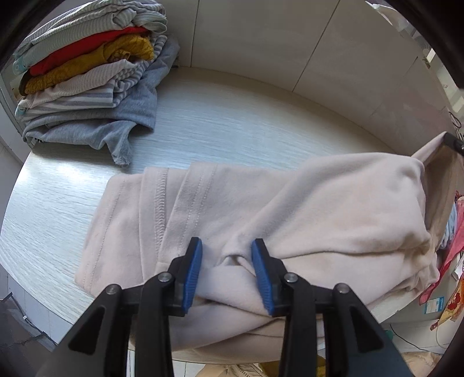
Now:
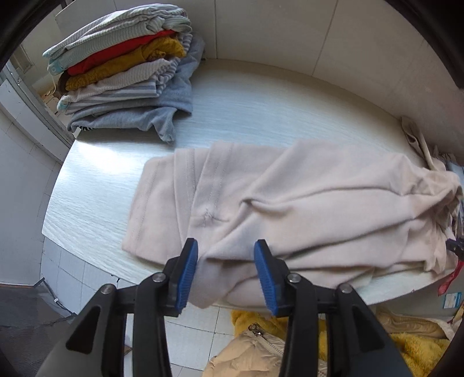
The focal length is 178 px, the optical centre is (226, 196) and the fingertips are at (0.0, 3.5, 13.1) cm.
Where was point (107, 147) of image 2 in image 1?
[58, 166]
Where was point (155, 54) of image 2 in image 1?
[117, 54]
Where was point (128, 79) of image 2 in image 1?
[84, 83]
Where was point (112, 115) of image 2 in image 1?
[65, 128]
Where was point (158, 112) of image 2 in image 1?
[113, 127]
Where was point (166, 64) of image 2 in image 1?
[129, 67]
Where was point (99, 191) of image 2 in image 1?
[47, 221]
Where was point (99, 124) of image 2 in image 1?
[51, 137]
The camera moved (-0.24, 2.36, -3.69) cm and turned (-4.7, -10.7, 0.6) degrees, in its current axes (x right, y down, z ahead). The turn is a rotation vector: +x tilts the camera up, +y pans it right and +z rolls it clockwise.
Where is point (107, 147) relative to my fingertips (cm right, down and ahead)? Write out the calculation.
Match in image 1: (58, 166)
Lens distortion: too large to triangulate
Estimated depth ≈ 20.5 cm
Right of the camera ≈ -16.9 cm
Down from the camera ≈ -7.0 cm
From the fingertips = (right, down, depth) - fingertips = (-16.9, -7.0, 20.5) - (0.0, 3.5, 13.1) = (-16.9, -10.5, 7.4) cm
Between the fingers? no
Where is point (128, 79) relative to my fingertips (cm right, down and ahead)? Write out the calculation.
Match in image 1: (84, 83)
Lens distortion: too large to triangulate
Estimated depth ≈ 17.0 cm
Right of the camera ≈ -12.9 cm
Down from the camera ≈ -15.5 cm
From the fingertips = (right, down, depth) - fingertips = (-12.9, -15.5, 17.0) - (0.0, 3.5, 13.1) = (-12.9, -19.0, 3.9) cm
Between the fingers? no
